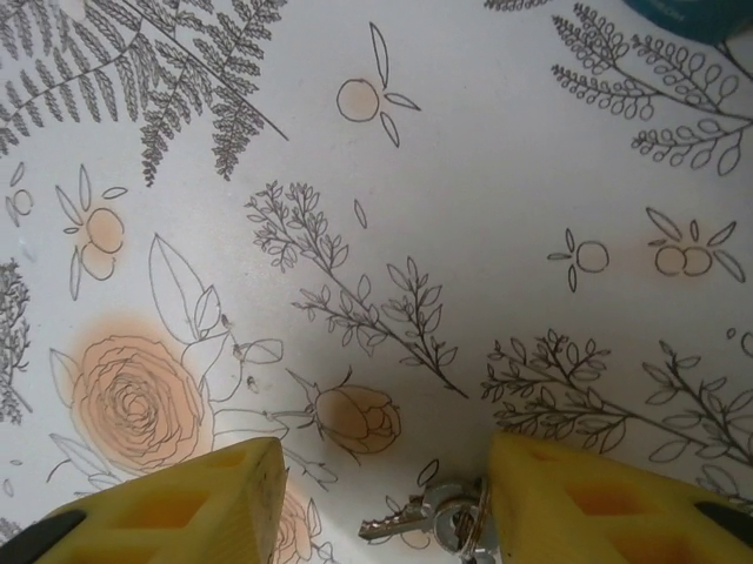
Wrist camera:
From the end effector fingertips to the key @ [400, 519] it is 1.9 centimetres.
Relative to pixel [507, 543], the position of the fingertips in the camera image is higher.
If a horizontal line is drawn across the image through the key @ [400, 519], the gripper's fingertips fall above it.
